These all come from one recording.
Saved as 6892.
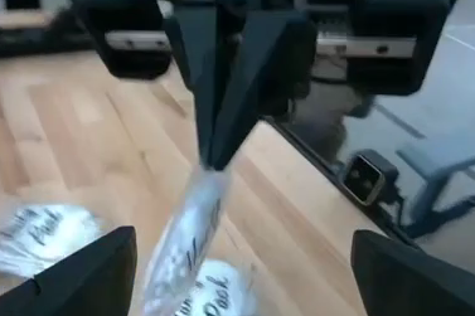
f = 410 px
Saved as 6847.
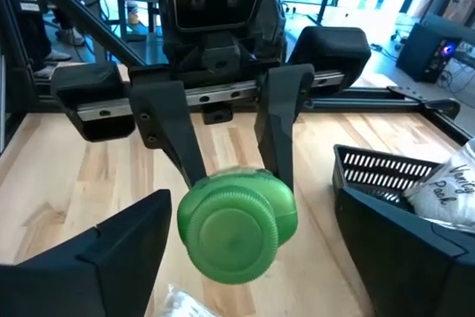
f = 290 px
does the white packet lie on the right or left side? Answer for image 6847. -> right
